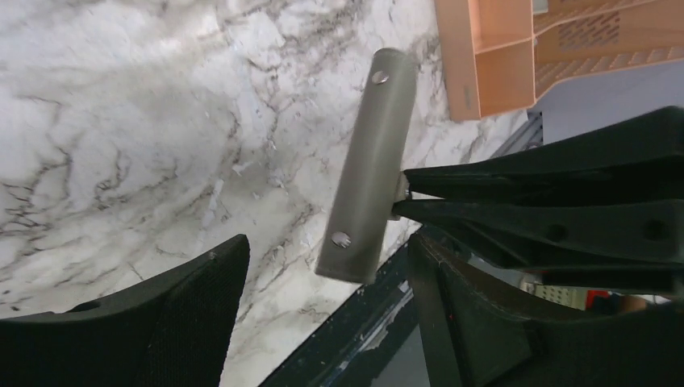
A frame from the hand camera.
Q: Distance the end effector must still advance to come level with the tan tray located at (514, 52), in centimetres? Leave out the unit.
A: 33.3
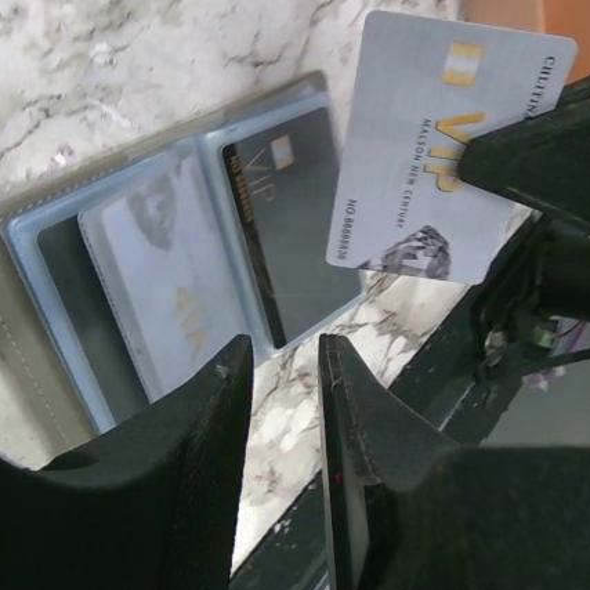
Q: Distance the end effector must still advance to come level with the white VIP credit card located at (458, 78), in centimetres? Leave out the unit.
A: 5.8
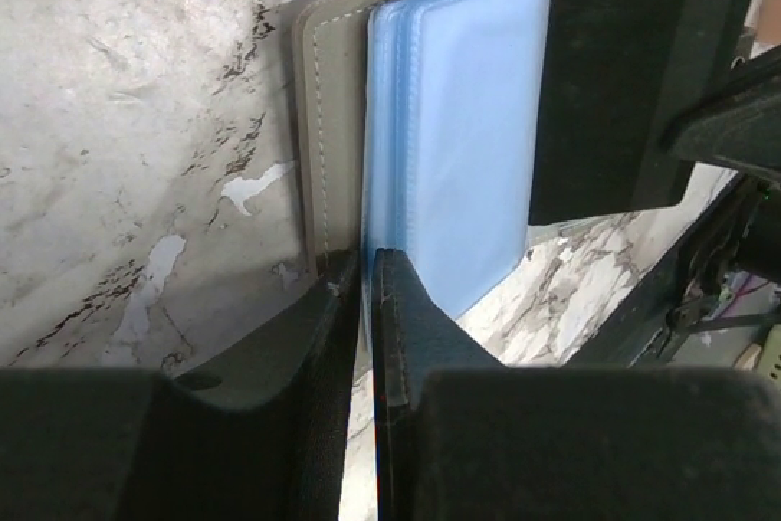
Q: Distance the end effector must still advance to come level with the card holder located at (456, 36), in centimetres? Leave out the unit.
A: 2.7
